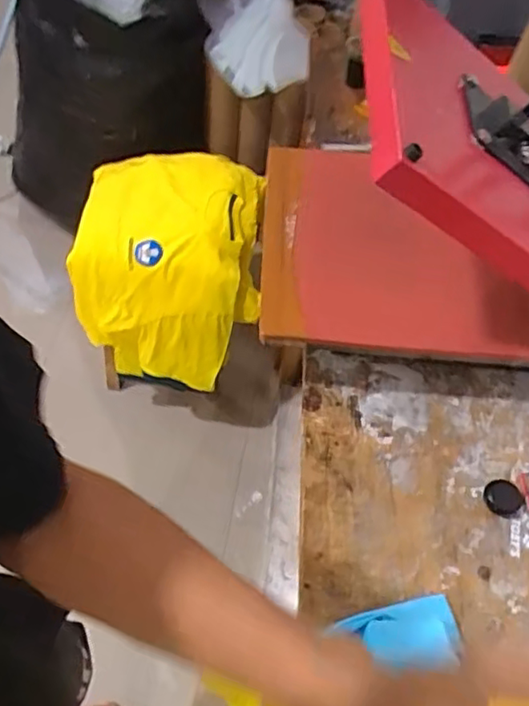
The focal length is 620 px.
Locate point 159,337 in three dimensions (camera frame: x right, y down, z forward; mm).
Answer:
(-226, -33, 1336)

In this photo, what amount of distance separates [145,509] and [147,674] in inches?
42.28

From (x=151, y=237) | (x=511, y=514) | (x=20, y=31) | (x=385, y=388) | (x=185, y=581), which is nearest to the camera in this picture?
(x=185, y=581)

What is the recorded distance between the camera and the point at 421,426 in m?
0.88

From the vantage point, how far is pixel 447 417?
88.9cm

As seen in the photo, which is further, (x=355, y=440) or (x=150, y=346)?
(x=150, y=346)

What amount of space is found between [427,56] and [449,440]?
52.0 centimetres

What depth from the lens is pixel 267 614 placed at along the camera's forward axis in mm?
340

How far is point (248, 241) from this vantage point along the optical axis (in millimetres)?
1305

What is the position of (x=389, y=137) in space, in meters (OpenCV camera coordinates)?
(0.110, -0.189, 0.549)

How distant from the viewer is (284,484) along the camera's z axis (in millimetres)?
1495

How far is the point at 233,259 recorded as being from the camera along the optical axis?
4.203 feet

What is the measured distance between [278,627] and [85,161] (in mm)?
1506

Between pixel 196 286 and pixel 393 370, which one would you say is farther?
pixel 196 286

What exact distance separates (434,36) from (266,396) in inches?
39.77

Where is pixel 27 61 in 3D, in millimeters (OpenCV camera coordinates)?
(-579, -712, 1524)

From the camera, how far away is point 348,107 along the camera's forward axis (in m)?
1.34

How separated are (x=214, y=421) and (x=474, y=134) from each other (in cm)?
114.6

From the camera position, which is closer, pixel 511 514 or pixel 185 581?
pixel 185 581

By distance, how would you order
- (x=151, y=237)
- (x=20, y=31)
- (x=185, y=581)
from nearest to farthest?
(x=185, y=581) → (x=151, y=237) → (x=20, y=31)

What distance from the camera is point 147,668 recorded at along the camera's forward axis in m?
1.29

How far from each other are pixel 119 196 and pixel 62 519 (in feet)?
3.35

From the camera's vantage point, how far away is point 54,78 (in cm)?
144.9
